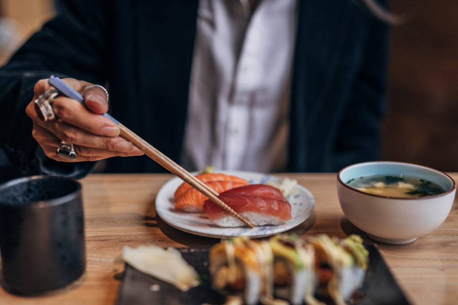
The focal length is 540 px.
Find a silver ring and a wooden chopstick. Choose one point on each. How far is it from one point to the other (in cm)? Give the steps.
Silver ring: pixel (46, 105), depth ≈ 47.4 cm
Wooden chopstick: pixel (151, 151), depth ≈ 48.1 cm
Difference in the image plane ≈ 10.0 cm
Depth difference = 48.1 - 47.4 = 0.7 cm
Total distance = √(difference in the image plane² + depth difference²) = √(10.0² + 0.7²) = 10.0 cm
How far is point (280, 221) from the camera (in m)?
0.512
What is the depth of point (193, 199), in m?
0.548
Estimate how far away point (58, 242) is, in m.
0.413
